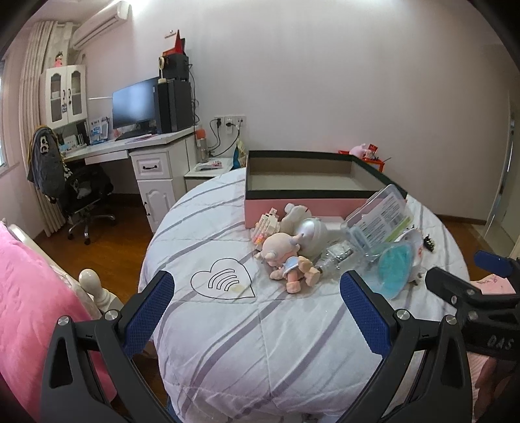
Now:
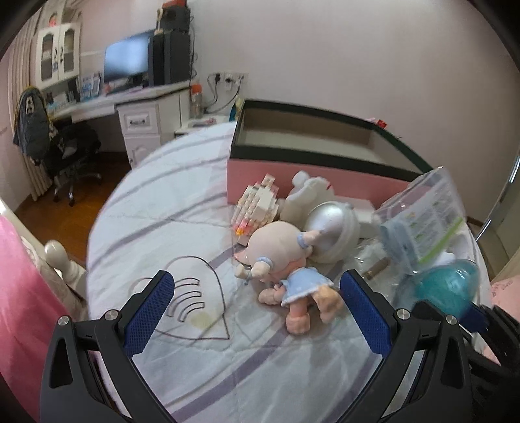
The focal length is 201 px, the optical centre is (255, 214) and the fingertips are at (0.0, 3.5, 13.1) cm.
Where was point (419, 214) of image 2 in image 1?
[370, 221]
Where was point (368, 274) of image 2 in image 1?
[337, 259]
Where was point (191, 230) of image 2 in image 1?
[224, 244]
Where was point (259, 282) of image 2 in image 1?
[269, 266]
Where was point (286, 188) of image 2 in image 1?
[283, 214]
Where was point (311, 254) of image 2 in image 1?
[299, 249]
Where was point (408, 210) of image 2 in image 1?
[362, 220]
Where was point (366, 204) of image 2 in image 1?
[338, 219]
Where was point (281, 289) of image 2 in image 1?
[282, 268]
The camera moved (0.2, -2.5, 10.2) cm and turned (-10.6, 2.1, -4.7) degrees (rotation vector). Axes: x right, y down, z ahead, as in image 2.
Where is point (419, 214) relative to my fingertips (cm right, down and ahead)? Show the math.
In image 1: (370, 221)
Lens distortion: too large to triangulate
Estimated depth ≈ 11.3 cm
Right of the camera ≈ 12.3 cm
Down from the camera ≈ 0.0 cm
From the fingertips = (right, down, depth) - fingertips = (12.3, 0.0, 11.3) - (0.0, 3.5, 13.1) = (12.3, -3.5, -1.8) cm
Would the fingertips close on that exact spot? no
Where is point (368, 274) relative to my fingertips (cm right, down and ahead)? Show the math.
In image 1: (337, 259)
Lens distortion: significant, but it mostly cancels in the depth
Without the rotation = (337, 259) rotated by (10.6, -2.1, 4.7) degrees = (324, 227)
Parallax in y = 227 - 274 = -47 px
Pixels from centre = 227 - 214 = 13 px
Depth = (focal length × move down - pixels from centre × move ahead) / parallax = (201 × (-2.5) - 13 × 10.2) / (-47) = (-502.5 - 132.6) / (-47) = -635.1 / (-47) = 13.5 cm
Right of the camera ≈ 8.9 cm
Down from the camera ≈ 4.7 cm
From the fingertips = (right, down, depth) - fingertips = (8.9, 4.7, 13.5) - (0.0, 3.5, 13.1) = (8.9, 1.2, 0.4) cm
Would the fingertips close on that exact spot? no
